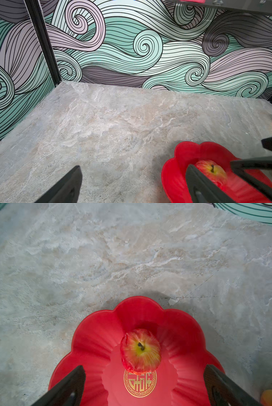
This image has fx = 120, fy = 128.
the red apple at pixel [140, 351] sideways distance from gripper:
Left: 3 millimetres.
the red apple at pixel [140, 351] offset from the gripper tips along pointing direction:
63 millimetres.
